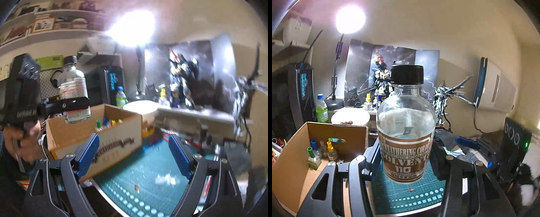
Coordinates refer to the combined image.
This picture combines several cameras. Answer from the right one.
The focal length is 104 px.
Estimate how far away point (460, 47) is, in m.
0.65
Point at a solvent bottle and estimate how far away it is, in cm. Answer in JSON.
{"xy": [406, 123], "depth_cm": 6.6}
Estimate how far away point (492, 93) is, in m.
0.75
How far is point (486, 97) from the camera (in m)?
0.75
